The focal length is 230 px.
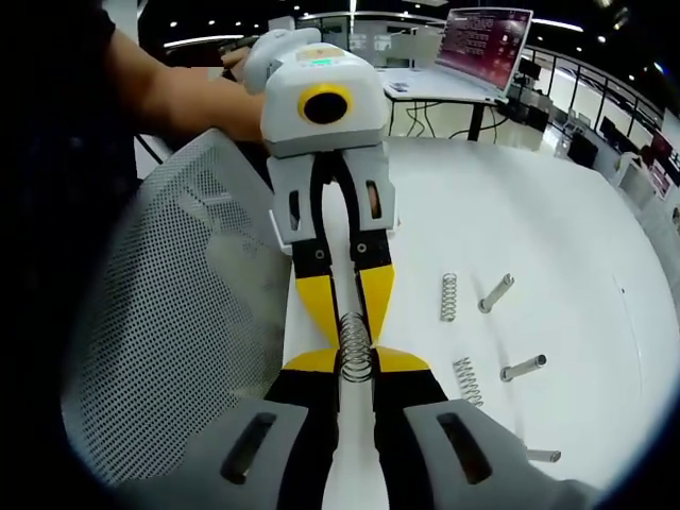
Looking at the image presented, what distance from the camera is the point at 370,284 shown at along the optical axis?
0.132m

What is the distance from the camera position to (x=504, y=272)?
23.1 cm

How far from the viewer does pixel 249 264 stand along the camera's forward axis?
0.847ft

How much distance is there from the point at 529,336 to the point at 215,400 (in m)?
0.334

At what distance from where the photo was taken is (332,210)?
1.044ft

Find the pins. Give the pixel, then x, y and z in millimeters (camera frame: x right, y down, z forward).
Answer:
(523, 367), at (147, 97, 128)

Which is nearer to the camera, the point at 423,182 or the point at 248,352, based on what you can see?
the point at 248,352

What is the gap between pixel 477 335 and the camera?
0.619 feet

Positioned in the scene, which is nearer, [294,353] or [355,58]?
[355,58]

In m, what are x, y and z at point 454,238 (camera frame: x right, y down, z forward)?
(0.138, -0.018, 0.271)

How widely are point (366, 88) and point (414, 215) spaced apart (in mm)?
231

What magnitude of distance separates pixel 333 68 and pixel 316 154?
2.50 inches

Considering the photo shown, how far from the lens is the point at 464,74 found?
0.362 metres

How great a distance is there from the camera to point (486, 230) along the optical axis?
0.909ft

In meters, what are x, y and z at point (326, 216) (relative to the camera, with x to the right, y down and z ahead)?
(-0.030, -0.050, 0.311)

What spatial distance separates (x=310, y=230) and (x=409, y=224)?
189 millimetres

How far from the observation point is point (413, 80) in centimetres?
36.7

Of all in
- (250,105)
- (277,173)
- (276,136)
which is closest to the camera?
(276,136)
